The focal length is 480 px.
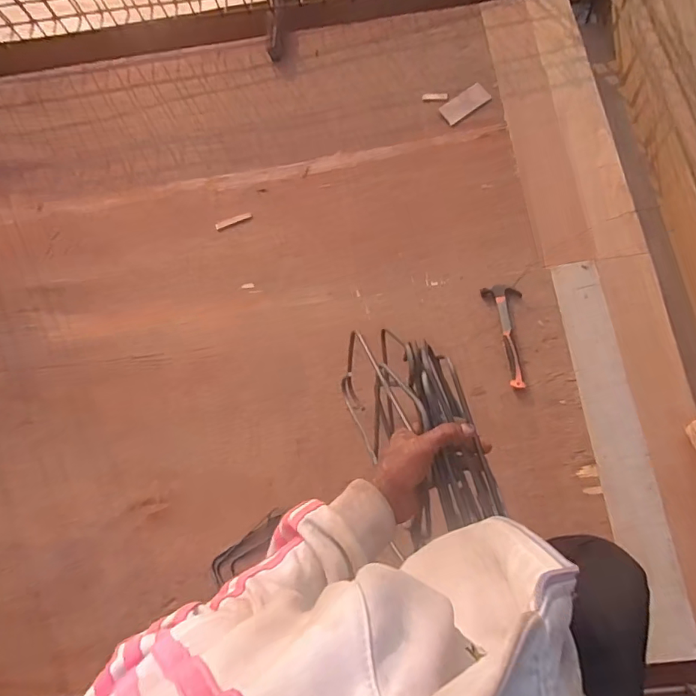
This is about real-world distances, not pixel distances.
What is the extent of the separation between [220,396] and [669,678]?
1.42 meters

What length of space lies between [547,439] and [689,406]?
15.73 inches

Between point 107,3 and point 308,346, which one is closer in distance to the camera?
point 308,346

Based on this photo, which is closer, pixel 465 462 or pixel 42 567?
pixel 465 462

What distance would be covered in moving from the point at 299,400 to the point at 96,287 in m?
0.84

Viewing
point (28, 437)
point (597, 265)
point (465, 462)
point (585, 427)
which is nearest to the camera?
point (465, 462)

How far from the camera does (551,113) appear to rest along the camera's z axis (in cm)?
157.0

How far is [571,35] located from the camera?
162.4 centimetres

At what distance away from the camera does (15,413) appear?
1704 mm

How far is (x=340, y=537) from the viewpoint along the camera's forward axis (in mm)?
441

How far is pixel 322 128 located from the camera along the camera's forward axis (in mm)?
1802

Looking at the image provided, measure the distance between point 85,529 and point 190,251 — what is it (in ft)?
3.02

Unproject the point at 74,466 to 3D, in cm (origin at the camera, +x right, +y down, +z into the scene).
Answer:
(-84.0, 36.4, 161.2)

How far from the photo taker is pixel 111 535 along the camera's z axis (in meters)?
1.49

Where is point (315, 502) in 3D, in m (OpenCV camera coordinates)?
(-0.029, 0.147, 0.473)

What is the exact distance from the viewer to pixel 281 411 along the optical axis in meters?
1.54

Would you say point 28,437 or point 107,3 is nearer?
point 28,437

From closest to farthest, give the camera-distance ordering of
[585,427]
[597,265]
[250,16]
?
[585,427], [597,265], [250,16]

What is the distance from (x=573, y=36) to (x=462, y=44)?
0.40 meters

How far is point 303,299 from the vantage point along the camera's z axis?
1.63m

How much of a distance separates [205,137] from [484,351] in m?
1.34

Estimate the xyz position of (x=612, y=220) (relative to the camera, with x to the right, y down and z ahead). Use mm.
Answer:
(873, -421, 1485)

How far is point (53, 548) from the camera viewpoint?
1.51 meters
